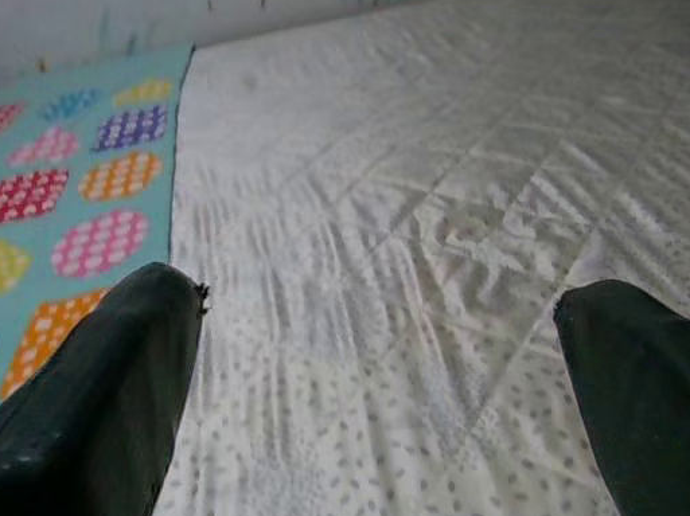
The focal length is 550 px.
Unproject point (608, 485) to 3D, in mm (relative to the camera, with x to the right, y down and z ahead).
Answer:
(43, 38, 89)

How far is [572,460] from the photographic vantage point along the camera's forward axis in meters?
0.375

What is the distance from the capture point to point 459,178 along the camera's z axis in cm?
67.1

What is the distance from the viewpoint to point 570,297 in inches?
4.04

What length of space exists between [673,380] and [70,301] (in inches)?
25.23

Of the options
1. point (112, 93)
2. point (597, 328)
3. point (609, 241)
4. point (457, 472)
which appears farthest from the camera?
point (112, 93)

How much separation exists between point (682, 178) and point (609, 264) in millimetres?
178

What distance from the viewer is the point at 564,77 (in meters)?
0.851

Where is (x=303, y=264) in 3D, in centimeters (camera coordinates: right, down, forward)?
(-4.5, 0.7, 58.6)

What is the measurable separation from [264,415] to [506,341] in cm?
21.3

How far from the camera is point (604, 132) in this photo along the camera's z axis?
27.87 inches

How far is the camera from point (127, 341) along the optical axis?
0.231ft

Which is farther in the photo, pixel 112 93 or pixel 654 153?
pixel 112 93

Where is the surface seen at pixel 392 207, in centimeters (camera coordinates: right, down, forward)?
(5.5, -5.9, 64.4)

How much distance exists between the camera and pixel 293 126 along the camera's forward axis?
85.0 cm

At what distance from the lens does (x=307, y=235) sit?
0.624 metres

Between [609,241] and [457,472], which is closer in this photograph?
[457,472]

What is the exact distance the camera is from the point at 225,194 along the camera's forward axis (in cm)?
72.5

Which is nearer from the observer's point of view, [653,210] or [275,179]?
[653,210]

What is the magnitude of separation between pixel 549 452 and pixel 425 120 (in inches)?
21.32

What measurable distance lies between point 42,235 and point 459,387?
586mm

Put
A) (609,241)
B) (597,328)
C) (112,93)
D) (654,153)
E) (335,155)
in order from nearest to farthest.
(597,328) < (609,241) < (654,153) < (335,155) < (112,93)

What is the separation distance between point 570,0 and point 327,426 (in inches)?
42.19
